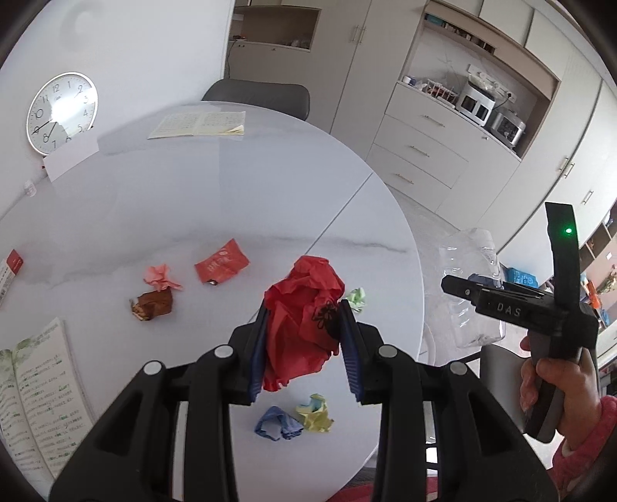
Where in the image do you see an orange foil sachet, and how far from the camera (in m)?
[221, 266], 0.323 m

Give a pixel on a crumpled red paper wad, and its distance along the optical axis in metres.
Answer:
(305, 320), 0.105 metres

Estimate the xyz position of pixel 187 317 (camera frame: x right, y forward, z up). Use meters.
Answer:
(-0.155, 0.282, -0.088)

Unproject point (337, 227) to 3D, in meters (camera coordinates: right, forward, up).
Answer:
(0.064, 0.450, 0.046)

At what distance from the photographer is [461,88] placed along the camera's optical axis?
4.180 ft

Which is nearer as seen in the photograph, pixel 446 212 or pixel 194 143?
pixel 194 143

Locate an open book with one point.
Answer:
(34, 386)

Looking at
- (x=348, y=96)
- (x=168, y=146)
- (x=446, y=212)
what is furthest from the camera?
(x=446, y=212)

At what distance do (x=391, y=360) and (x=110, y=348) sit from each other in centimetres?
33.8

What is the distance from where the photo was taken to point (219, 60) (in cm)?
74.4

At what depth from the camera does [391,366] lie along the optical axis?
0.067 m

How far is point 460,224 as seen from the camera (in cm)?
184.4

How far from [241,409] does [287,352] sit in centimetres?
19.8

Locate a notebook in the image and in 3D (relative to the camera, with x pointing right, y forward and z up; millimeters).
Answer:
(199, 125), at (-331, 622, 400)

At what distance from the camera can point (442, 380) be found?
62 millimetres

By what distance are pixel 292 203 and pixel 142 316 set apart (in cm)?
33.7

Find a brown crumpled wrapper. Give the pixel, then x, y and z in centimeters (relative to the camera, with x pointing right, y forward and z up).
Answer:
[152, 304], at (-19.9, 26.2, -6.9)

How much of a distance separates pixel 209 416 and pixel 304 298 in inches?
2.80

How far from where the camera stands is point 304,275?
0.113m

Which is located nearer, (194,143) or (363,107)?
(194,143)

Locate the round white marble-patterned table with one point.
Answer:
(192, 200)

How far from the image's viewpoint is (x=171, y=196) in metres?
0.410

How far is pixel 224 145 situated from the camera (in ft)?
1.851
